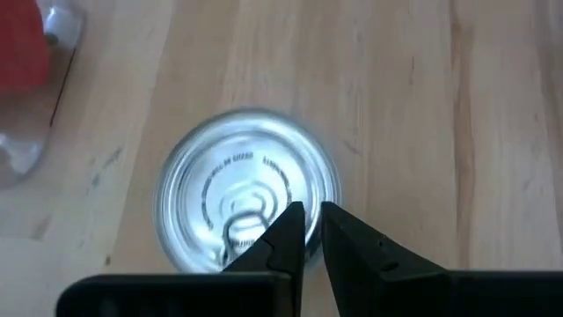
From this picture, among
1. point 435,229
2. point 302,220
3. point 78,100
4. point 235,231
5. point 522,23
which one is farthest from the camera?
point 78,100

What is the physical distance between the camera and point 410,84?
0.551 feet

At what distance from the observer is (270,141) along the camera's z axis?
0.427ft

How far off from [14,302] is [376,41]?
0.26 metres

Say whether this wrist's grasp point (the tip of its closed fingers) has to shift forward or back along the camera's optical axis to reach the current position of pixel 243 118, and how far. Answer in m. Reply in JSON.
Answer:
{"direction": "forward", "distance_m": 0.026}

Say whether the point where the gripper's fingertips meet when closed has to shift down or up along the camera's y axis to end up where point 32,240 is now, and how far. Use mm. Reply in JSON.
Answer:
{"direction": "down", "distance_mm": 28}

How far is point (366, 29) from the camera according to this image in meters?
0.18

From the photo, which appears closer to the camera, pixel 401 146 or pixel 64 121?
pixel 401 146

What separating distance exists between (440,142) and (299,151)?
8.5 centimetres

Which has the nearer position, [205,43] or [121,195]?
[121,195]

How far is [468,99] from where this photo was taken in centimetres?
16.2

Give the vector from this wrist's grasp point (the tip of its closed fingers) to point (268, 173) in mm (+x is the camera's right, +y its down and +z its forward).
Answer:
(-17, -14, 18)

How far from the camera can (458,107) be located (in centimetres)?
16.1

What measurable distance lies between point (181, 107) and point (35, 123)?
93 mm

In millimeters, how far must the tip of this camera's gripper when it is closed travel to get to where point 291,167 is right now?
25

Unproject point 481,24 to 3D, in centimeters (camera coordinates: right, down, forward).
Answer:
(12.2, -8.4, 17.3)

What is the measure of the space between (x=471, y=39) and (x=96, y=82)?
244 millimetres

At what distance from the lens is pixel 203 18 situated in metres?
0.20

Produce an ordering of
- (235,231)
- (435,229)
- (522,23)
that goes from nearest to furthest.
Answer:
1. (235,231)
2. (435,229)
3. (522,23)

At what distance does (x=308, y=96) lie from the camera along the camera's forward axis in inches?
6.82

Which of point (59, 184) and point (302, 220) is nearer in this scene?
point (302, 220)

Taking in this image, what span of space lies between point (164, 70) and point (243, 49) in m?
0.06

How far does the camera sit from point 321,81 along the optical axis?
0.17 meters

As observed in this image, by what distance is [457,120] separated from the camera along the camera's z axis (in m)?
0.16

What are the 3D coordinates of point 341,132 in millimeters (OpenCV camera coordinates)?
(34, -17, 165)

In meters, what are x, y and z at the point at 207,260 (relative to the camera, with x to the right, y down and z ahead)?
(-0.032, 0.041, 0.118)

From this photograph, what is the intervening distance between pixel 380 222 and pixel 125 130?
164mm
